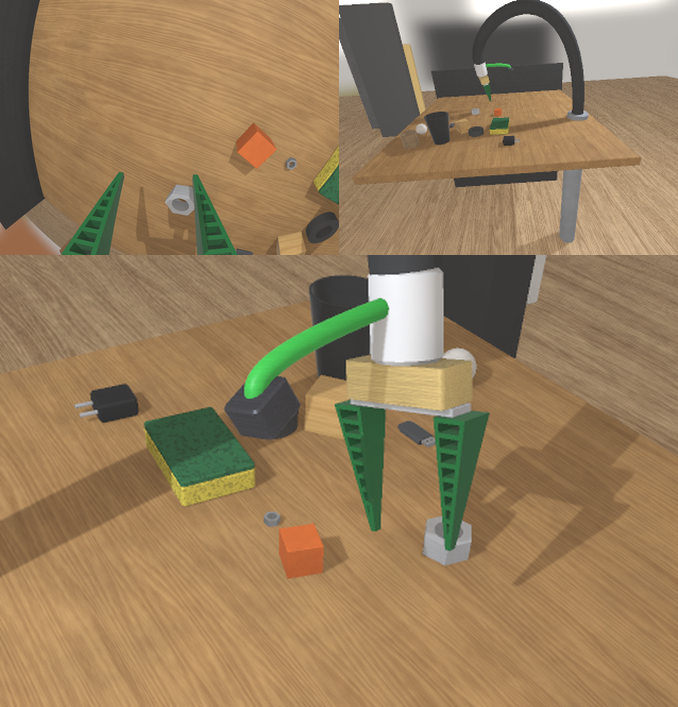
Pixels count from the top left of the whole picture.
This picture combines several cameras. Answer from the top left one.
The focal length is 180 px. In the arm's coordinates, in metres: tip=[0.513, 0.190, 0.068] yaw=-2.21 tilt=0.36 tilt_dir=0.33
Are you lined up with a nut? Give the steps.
Nut: pixel (179, 204)
Spot straight below the gripper: (177, 145)
Offset right in the image ≈ 0.009 m
Offset up in the image ≈ -0.091 m
Image right, in the arm's axes = (cos(yaw), sin(yaw)) = (cos(-2.21), sin(-2.21)) = (-0.597, -0.803)
Image up, in the arm's axes = (-sin(yaw), cos(yaw)) = (0.803, -0.597)
Move = offset right × image right + offset up × image up = 0.009 × (-0.597, -0.803) + (-0.091) × (0.803, -0.597) = (-0.078, 0.047) m
Goal = tip + move = (0.513, 0.190) + (-0.078, 0.047) = (0.435, 0.237) m
Distance to move = √((-0.078)² + 0.047²) = 0.091 m
Lined up (within 0.02 m)? 0.091 ≥ 0.02, so no
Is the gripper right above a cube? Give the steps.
Cube: pixel (255, 146)
Spot straight below the gripper: (177, 145)
Offset right in the image ≈ 0.088 m
Offset up in the image ≈ 0.026 m
Image right, in the arm's axes = (cos(yaw), sin(yaw)) = (cos(-2.21), sin(-2.21)) = (-0.597, -0.803)
Image up, in the arm's axes = (-sin(yaw), cos(yaw)) = (0.803, -0.597)
Move = offset right × image right + offset up × image up = 0.088 × (-0.597, -0.803) + 0.026 × (0.803, -0.597) = (-0.032, -0.086) m
Goal = tip + move = (0.513, 0.190) + (-0.032, -0.086) = (0.481, 0.104) m
Distance to move = √((-0.032)² + (-0.086)²) = 0.092 m
Lined up (within 0.02 m)? 0.092 ≥ 0.02, so no
